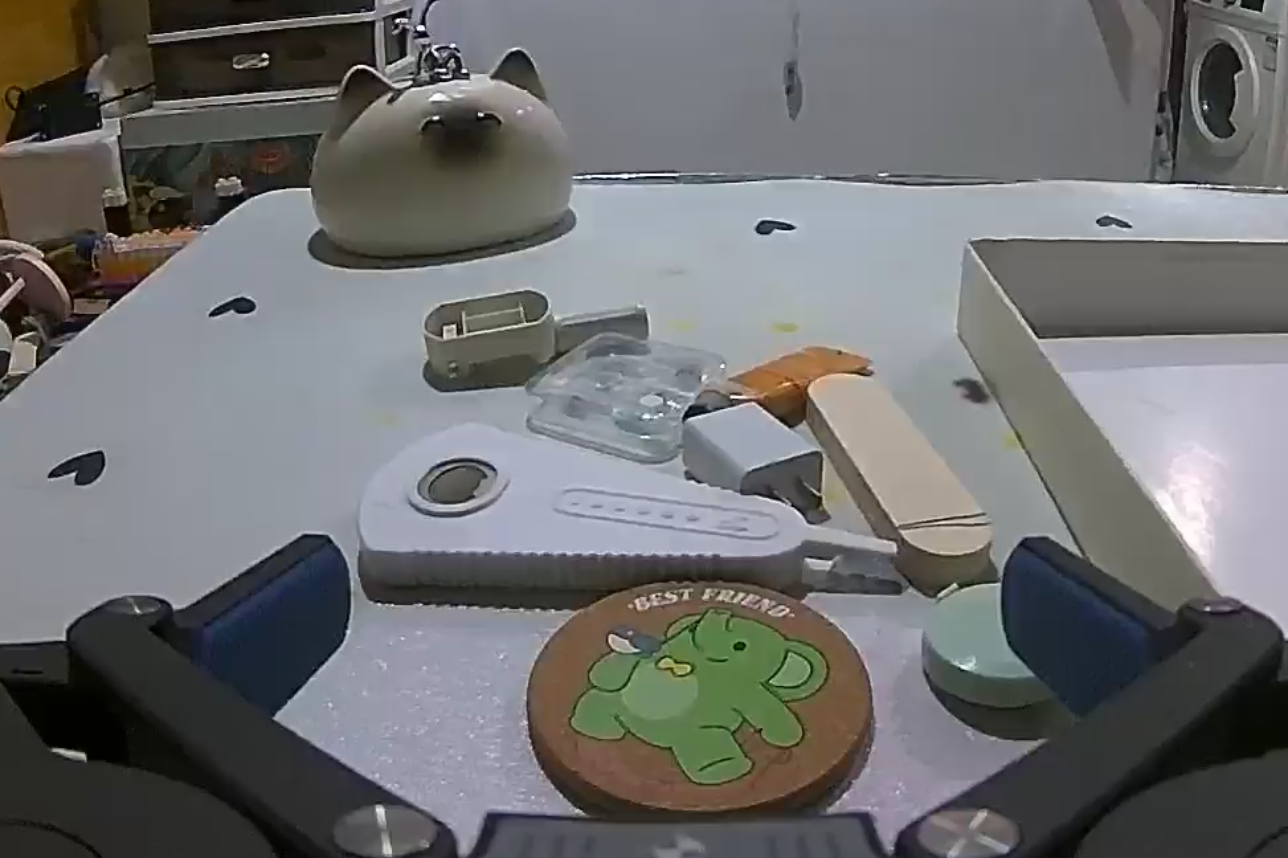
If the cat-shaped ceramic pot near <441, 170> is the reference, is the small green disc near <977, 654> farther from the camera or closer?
closer

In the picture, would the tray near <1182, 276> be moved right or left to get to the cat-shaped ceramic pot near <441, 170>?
left

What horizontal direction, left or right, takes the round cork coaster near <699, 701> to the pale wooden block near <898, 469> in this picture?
right

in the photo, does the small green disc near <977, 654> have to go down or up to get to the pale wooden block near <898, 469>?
up

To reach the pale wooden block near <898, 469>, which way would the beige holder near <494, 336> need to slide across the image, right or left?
right

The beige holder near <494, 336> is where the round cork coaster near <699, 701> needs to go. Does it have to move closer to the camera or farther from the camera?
farther

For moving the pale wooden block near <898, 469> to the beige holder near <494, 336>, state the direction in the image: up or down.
up

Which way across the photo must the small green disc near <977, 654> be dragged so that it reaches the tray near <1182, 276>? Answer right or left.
right

